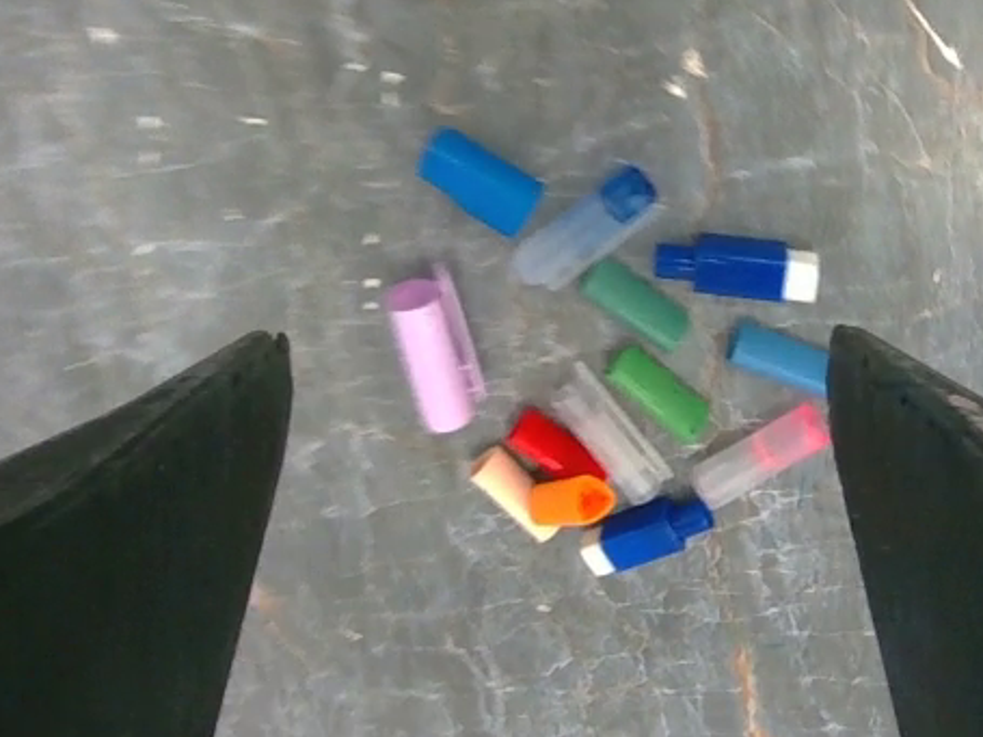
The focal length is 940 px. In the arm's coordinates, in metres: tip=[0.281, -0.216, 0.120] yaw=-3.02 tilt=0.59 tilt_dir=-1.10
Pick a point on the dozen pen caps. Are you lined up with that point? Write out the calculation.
Dozen pen caps: at (634, 301)
Spot straight below the gripper: (646, 182)
Offset right in the picture ≈ -0.002 m
Offset up in the picture ≈ -0.032 m
Picture right, in the arm's axes = (cos(yaw), sin(yaw)) = (cos(-3.02), sin(-3.02)) = (-0.993, -0.121)
Picture up, in the arm's axes = (-sin(yaw), cos(yaw)) = (0.121, -0.993)
Move = offset right · picture right + offset up · picture up = -0.002 · (-0.993, -0.121) + (-0.032) · (0.121, -0.993) = (-0.002, 0.032) m
Target = tip + move = (0.281, -0.216) + (-0.002, 0.032) = (0.279, -0.184) m
Length of the move = √((-0.002)² + 0.032²) = 0.032 m
Lined up (within 0.02 m)? 0.032 ≥ 0.02, so no
